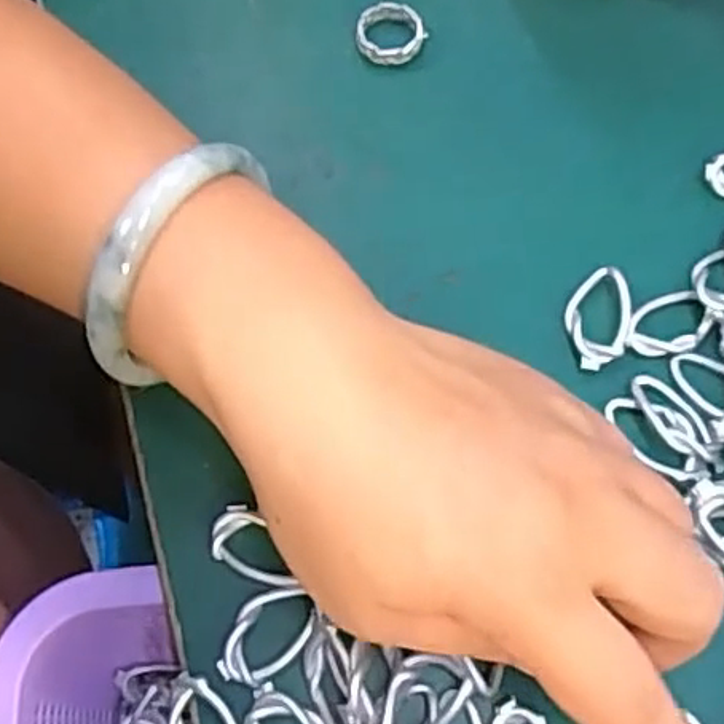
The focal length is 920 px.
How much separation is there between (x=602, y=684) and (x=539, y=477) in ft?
0.150

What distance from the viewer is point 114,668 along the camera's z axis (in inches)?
12.67

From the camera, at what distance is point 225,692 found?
0.249 metres

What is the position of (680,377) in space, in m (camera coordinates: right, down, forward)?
(0.096, 0.004, 0.286)

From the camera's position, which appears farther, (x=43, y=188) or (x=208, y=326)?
(x=43, y=188)

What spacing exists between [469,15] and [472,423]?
0.633 ft

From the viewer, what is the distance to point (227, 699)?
0.249 meters

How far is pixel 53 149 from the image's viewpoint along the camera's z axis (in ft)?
0.757

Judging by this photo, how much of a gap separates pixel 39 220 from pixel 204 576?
0.109 m

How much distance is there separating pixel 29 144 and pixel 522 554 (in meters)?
0.156

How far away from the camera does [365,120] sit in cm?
32.1

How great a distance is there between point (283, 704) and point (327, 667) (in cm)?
1.5

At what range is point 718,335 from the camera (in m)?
0.287

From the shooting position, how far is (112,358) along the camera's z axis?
0.752 feet

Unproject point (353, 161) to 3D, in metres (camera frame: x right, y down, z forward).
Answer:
(-0.004, -0.069, 0.313)

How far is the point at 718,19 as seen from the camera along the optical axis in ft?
1.116

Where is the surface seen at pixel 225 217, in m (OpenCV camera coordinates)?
(-0.034, -0.036, 0.221)

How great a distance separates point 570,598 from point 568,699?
0.087ft

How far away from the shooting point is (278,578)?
0.854ft
